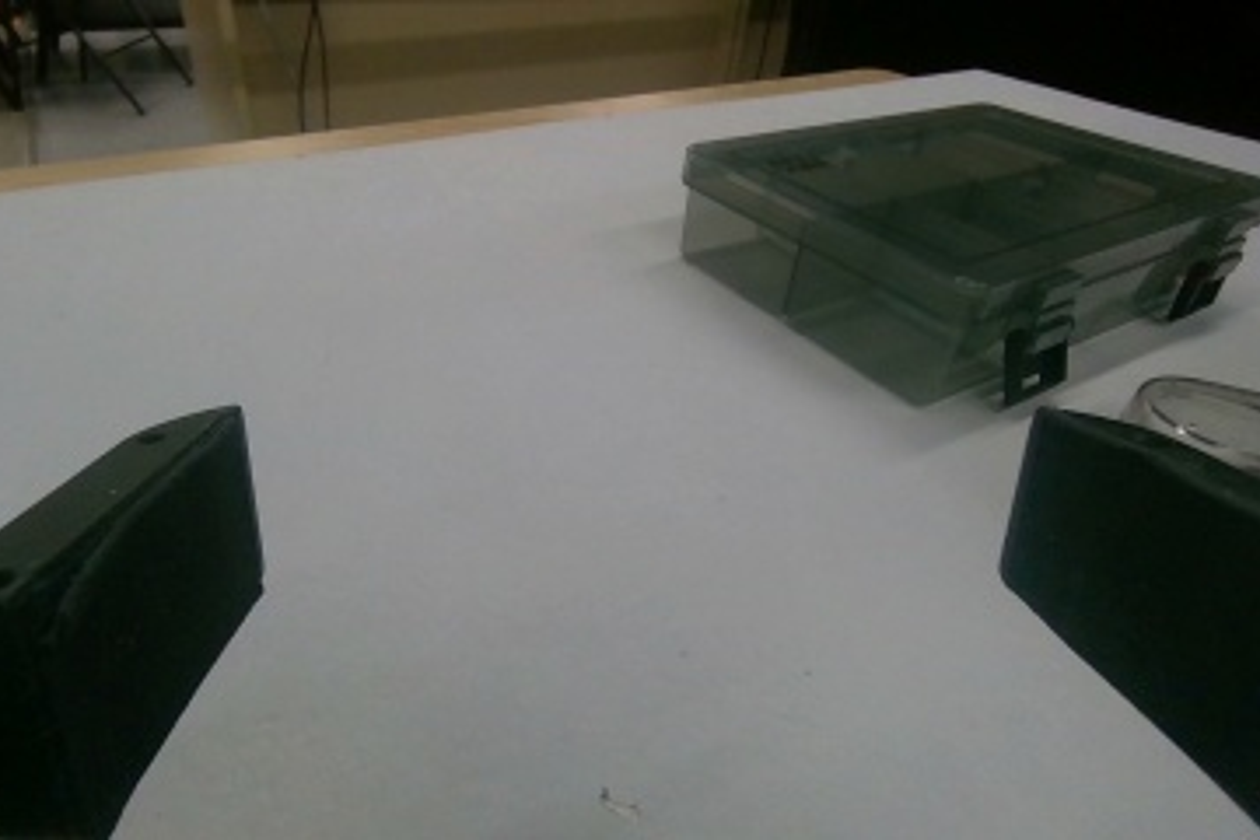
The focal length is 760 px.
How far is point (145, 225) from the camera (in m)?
0.323
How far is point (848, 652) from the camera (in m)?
0.168
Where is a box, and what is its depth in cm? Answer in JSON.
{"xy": [953, 236], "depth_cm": 25.2}
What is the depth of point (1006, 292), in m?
0.222
